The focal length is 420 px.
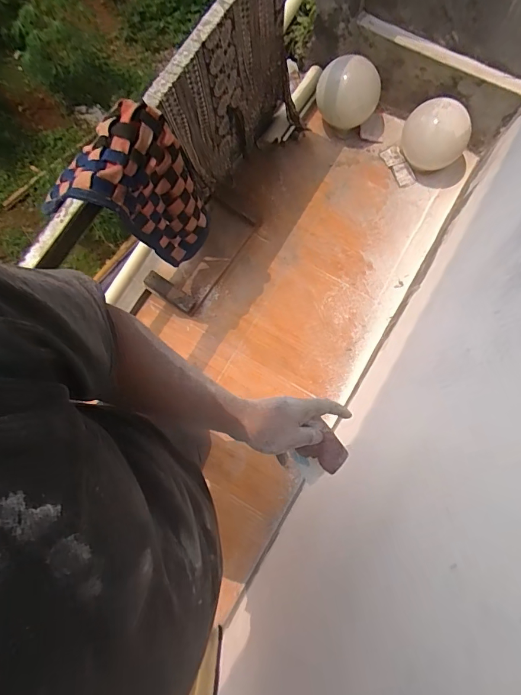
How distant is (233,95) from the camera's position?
1116 mm

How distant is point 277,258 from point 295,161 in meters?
0.388

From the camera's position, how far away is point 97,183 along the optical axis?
0.817 metres

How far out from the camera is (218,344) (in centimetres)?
138.6

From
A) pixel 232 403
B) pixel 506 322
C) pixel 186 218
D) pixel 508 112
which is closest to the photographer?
pixel 232 403

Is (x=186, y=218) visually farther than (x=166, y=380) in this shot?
Yes

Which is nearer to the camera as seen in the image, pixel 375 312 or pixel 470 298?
pixel 470 298

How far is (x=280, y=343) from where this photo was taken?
4.614ft

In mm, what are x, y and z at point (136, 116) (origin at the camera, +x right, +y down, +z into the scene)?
(-244, -455, 826)

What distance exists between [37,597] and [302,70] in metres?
1.851

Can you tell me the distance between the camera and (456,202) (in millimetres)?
1484

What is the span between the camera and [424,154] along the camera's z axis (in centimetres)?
147.6

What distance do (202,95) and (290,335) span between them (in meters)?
0.739

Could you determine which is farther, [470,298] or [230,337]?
[230,337]

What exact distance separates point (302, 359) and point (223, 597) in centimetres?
74.6

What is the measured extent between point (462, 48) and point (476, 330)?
3.995 ft

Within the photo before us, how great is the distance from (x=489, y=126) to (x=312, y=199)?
64.5cm

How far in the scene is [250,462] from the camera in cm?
128.5

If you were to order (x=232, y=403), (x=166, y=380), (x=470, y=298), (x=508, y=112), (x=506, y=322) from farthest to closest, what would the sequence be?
(x=508, y=112), (x=470, y=298), (x=506, y=322), (x=232, y=403), (x=166, y=380)

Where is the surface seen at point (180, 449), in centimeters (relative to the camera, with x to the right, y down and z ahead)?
(-10.3, 13.1, 54.0)

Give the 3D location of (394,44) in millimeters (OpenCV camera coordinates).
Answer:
(433, -977, 1354)

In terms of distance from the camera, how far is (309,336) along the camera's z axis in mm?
1414

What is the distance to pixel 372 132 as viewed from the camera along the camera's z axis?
5.064ft
